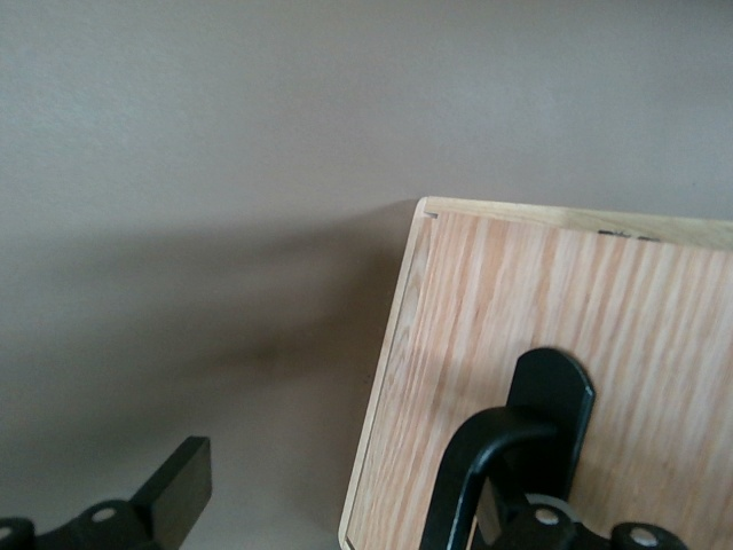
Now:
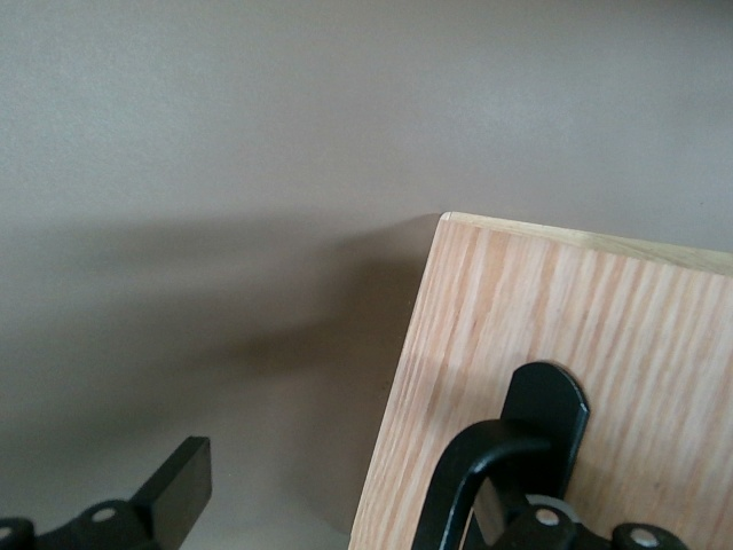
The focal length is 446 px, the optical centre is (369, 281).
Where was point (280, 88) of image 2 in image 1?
[242, 74]
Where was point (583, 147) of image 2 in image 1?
[567, 128]
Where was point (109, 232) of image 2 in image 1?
[68, 227]
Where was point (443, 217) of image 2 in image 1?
[421, 202]
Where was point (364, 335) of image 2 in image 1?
[344, 327]
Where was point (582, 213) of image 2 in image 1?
[569, 197]
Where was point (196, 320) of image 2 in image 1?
[166, 316]
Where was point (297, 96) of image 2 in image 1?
[260, 82]
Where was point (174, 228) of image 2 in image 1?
[137, 222]
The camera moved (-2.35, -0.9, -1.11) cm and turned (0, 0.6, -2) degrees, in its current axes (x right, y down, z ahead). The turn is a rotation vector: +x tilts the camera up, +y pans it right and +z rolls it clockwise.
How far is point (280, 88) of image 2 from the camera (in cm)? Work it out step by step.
Match in image 1: (242, 74)
Lens distortion: small
Corrected for the turn = (242, 74) rotated by (0, -0.6, 2) degrees = (244, 69)
Shift in x = 244 - 280 = -36 px
Pixels from centre = 244 - 369 = -125 px
Depth = (focal length * move right - pixels from centre * move ahead) / shift = (446 * (-2.35) - (-125) * (-1.11)) / (-36) = (-1048.1 - 138.75) / (-36) = -1186.85 / (-36) = 33.0 cm
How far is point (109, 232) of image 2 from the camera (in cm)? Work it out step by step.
Match in image 1: (68, 227)
Lens distortion: small
Corrected for the turn = (68, 227) rotated by (0, -0.6, 2) degrees = (63, 216)
Shift in x = 63 - 109 = -46 px
Pixels from centre = 63 - 369 = -306 px
Depth = (focal length * move right - pixels from centre * move ahead) / shift = (446 * (-2.35) - (-306) * (-1.11)) / (-46) = (-1048.1 - 339.66) / (-46) = -1387.76 / (-46) = 30.2 cm
